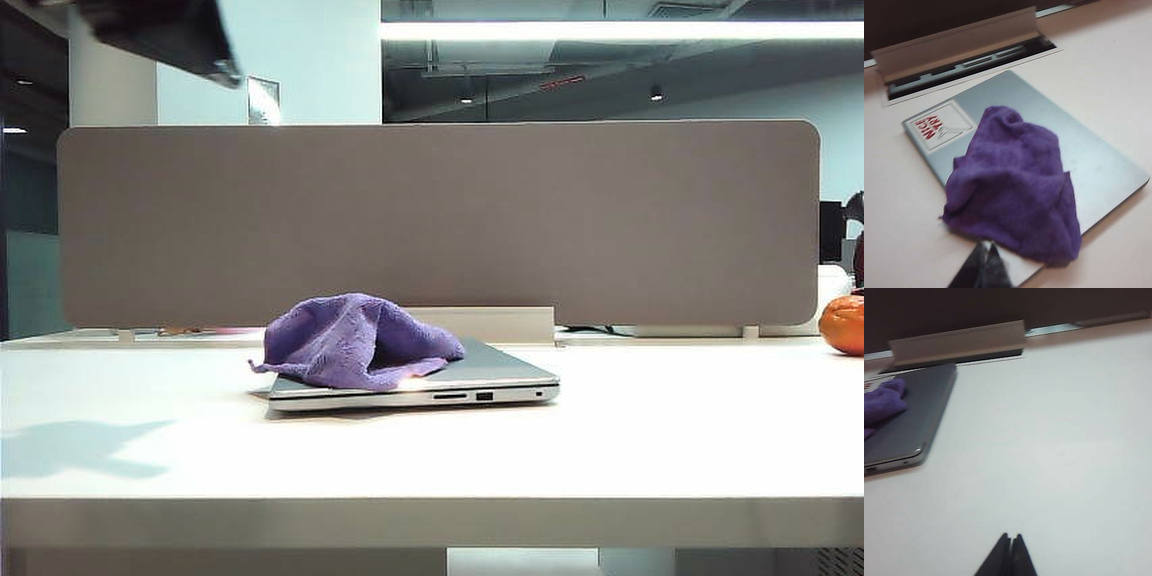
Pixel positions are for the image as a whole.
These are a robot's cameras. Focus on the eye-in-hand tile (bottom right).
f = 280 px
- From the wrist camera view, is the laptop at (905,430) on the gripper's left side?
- yes
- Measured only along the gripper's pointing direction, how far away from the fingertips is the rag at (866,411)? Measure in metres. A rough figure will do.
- Estimated 0.30 m.
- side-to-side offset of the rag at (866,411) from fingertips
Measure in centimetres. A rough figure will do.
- 25 cm left, roughly.
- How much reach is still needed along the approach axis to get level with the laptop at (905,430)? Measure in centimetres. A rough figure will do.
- About 28 cm.
